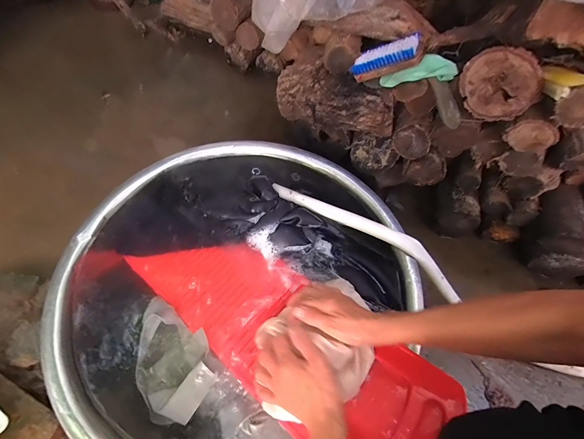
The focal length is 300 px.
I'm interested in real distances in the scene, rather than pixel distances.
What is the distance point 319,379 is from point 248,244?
297 millimetres

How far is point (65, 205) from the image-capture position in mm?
867

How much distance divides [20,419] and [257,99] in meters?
1.128

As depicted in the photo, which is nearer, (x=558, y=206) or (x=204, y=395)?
(x=204, y=395)

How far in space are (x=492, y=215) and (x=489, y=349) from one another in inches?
20.05

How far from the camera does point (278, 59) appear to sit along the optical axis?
3.410ft

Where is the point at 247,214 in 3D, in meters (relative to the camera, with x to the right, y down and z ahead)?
(-0.093, -0.011, 0.629)

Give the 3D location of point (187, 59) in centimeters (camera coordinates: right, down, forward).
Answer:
(-42.2, -64.8, 121.3)

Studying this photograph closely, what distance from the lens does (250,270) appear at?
56.5 centimetres

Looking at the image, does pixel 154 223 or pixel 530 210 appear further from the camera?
pixel 530 210

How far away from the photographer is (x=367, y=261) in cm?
58.9

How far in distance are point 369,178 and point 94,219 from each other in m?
0.663

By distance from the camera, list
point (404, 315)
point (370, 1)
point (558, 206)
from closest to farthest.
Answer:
1. point (404, 315)
2. point (370, 1)
3. point (558, 206)

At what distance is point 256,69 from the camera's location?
1.144 m

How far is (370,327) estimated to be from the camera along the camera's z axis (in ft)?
1.328

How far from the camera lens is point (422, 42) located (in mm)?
557

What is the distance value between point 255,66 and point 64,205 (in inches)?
31.10

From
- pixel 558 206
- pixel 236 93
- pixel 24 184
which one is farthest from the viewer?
pixel 236 93

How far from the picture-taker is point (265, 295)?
0.545m

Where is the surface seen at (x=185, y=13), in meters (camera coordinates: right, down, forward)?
(-0.401, -0.778, 1.131)

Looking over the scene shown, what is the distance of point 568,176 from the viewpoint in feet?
2.188

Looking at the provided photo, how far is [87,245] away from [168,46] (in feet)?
3.204
